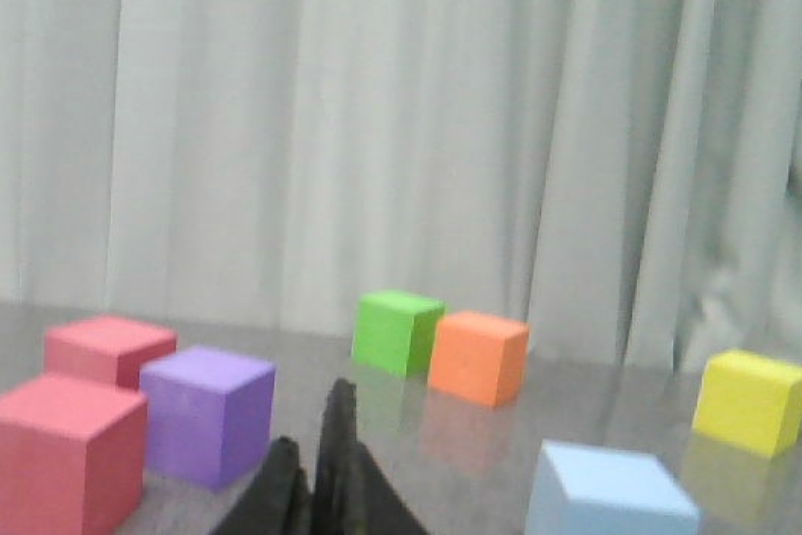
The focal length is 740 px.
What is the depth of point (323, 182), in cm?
75.7
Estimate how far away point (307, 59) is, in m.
0.731
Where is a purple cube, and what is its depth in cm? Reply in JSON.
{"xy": [211, 396], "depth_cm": 41.8}
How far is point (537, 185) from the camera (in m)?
0.759
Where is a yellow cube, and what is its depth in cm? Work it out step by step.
Location: (751, 406)
Edge pixels: (739, 446), (764, 357)
Apparent size = sqrt((764 - 739)^2 + (446 - 357)^2) = 92 px
Physical size: about 7.7 cm
Distance = focal length * physical size / apparent size = 740 * 7.7 / 92 = 61.9 cm
